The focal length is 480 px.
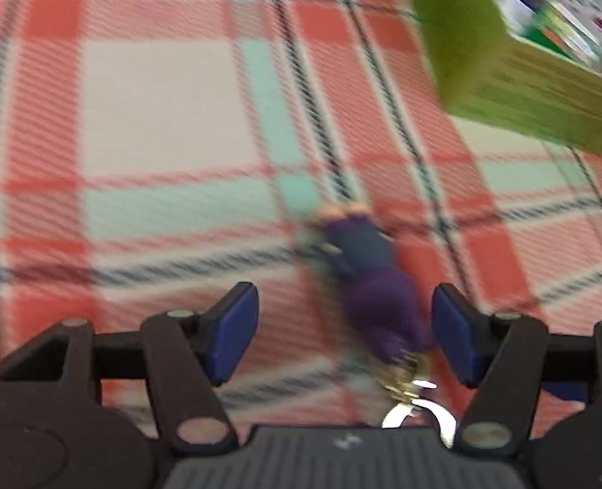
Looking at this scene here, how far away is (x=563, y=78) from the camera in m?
0.23

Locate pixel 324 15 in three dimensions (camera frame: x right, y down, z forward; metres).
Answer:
(0.012, -0.134, 0.260)

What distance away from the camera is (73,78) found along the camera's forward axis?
188 millimetres

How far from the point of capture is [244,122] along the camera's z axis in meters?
0.21

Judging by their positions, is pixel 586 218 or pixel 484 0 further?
pixel 586 218

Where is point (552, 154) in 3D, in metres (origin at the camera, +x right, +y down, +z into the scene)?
(0.167, -0.057, 0.284)

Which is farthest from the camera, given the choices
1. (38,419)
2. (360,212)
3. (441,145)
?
(441,145)

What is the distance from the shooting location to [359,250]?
18.1 centimetres

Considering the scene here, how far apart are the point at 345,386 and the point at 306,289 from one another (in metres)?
0.04

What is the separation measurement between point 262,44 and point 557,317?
0.21 meters

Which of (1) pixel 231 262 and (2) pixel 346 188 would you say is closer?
(1) pixel 231 262

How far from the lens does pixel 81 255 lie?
0.525ft

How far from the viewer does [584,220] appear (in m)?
0.26

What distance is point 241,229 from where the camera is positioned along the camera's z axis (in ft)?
0.61

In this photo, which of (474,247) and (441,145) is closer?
(474,247)

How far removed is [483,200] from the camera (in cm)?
23.9

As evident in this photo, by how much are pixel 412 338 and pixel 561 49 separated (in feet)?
0.69

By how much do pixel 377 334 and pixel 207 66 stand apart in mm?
143

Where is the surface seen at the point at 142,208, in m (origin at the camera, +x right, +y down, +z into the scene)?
(-0.060, -0.013, 0.176)

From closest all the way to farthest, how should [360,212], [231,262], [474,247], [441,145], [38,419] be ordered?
[38,419] → [231,262] → [360,212] → [474,247] → [441,145]

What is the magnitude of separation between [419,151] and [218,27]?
0.12 m

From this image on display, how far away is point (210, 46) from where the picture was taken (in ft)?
0.72

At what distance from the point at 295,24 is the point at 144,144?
118 millimetres
